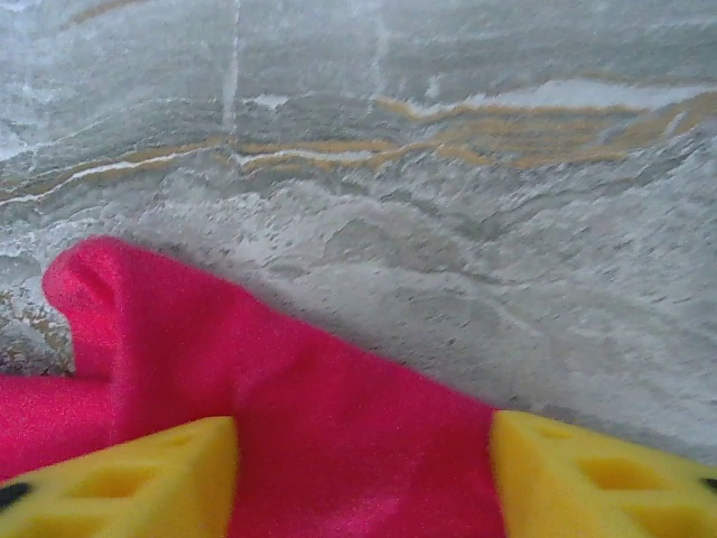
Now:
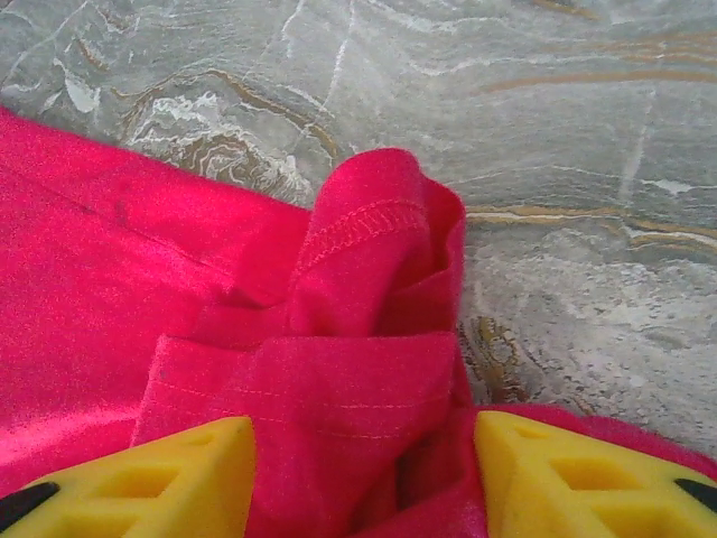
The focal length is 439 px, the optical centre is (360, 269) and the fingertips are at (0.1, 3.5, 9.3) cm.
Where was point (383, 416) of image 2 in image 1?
out of view
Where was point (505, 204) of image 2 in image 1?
[119, 152]
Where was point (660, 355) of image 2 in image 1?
[285, 287]
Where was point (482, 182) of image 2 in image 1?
[92, 131]
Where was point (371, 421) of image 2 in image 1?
out of view
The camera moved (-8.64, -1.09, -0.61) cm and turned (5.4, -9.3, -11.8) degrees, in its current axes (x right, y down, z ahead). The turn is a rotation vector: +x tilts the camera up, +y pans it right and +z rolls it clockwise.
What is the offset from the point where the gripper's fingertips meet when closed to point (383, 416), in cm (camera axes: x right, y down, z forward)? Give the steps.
In image 1: out of view, so can't triangulate
Depth by eye ~ 10.5 cm
Right of the camera = (x - centre x) * depth / focal length = (383 - 360) * 10.5 / 439 = 0.6 cm
Down from the camera = (y - centre y) * depth / focal length = (416 - 269) * 10.5 / 439 = 3.5 cm
Offset = (right, down, depth) - fingertips = (0.6, 3.5, 10.5) - (0.1, 3.5, 9.3) = (0.5, 0.0, 1.2) cm
If I closed now, would that point be between the fingertips? maybe
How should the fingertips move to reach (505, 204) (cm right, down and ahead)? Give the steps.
In image 1: (119, 152)
Lens distortion: small
Corrected for the turn = (119, 152) rotated by (-5.4, 9.3, 11.8) degrees = (230, 166)
Parallax in x = 230 - 505 = -275 px
Pixels from centre = 230 - 360 = -130 px
Depth = (focal length * move right - pixels from centre * move ahead) / parallax = (439 * (-8.64) - (-130) * (-0.61)) / (-275) = (-3792.96 - 79.3) / (-275) = -3872.26 / (-275) = 14.1 cm
Right of the camera = (x - centre x) * depth / focal length = (505 - 360) * 14.1 / 439 = 4.7 cm
Down from the camera = (y - centre y) * depth / focal length = (204 - 269) * 14.1 / 439 = -2.1 cm
Offset = (right, down, depth) - fingertips = (4.7, -2.1, 14.1) - (0.1, 3.5, 9.3) = (4.6, -5.6, 4.8) cm
If I closed now, would that point be between the fingertips? no
